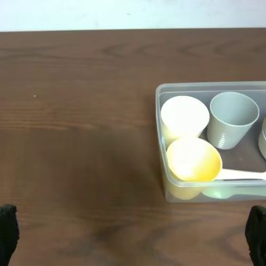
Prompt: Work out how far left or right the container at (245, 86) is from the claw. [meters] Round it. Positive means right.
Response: 0.20

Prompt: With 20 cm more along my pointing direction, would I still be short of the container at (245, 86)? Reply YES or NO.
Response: YES

